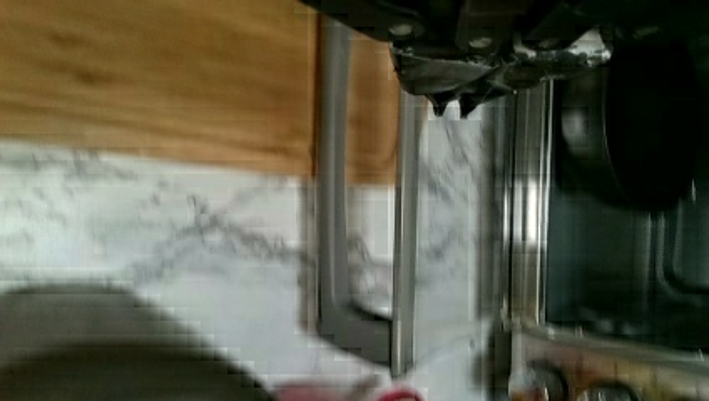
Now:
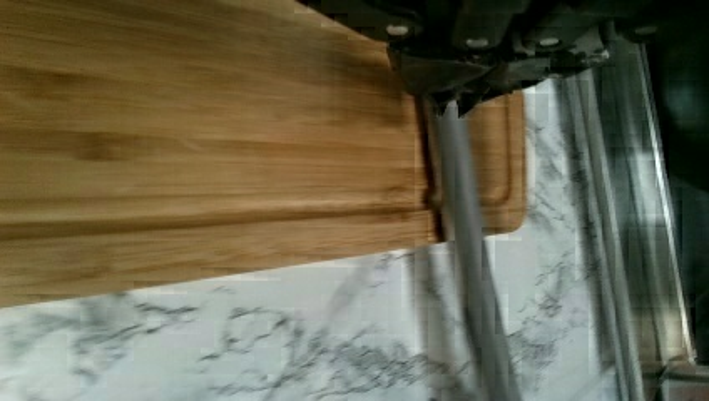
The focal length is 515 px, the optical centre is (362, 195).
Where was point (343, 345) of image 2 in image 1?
[236, 226]
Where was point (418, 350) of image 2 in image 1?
[296, 246]
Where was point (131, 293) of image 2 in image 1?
[100, 156]
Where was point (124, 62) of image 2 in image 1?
[111, 30]
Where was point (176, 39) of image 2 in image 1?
[145, 21]
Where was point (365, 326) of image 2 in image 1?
[255, 219]
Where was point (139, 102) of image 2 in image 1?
[116, 53]
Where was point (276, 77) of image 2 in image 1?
[207, 50]
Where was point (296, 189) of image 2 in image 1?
[208, 119]
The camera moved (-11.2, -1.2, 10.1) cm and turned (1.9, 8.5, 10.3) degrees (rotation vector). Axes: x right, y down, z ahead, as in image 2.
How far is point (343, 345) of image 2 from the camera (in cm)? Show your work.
In image 1: (236, 226)
Lens distortion: small
With the camera's turn undone = (236, 226) rotated by (-1.9, -8.5, -10.3) degrees = (161, 275)
Disparity in x = 161 - 343 = -182 px
Pixels from centre = 161 - 362 = -201 px
Depth = (focal length * move right - pixels from centre * move ahead) / disparity = (515 * (-11.2) - (-201) * 10.1) / (-182) = (-5768 - (-2030.1)) / (-182) = -3737.9 / (-182) = 20.5 cm
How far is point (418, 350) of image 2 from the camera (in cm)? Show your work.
In image 1: (296, 246)
Lens distortion: small
With the camera's turn undone = (296, 246) rotated by (-1.9, -8.5, -10.3) degrees = (228, 283)
Disparity in x = 228 - 418 = -190 px
Pixels from centre = 228 - 362 = -134 px
Depth = (focal length * move right - pixels from centre * move ahead) / disparity = (515 * (-11.2) - (-134) * 10.1) / (-190) = (-5768 - (-1353.4)) / (-190) = -4414.6 / (-190) = 23.2 cm
